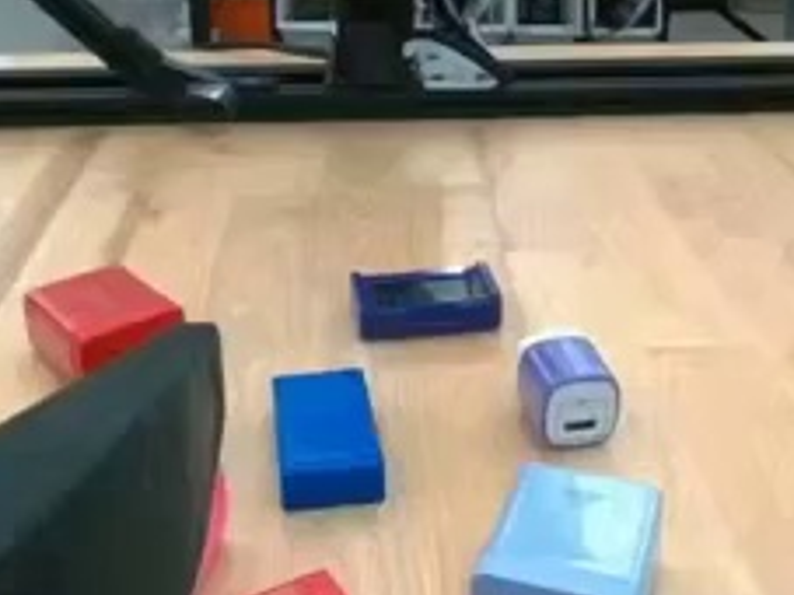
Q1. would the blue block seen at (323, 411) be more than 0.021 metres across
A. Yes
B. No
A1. A.

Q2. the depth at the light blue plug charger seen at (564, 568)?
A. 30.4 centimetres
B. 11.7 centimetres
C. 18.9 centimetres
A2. A.

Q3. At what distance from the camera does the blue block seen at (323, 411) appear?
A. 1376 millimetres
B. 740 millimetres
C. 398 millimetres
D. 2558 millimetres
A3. C.

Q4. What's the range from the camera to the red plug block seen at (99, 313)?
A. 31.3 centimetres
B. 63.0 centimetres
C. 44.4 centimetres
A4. C.

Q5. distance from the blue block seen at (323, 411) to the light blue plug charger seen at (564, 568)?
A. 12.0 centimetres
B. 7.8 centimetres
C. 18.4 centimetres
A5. A.

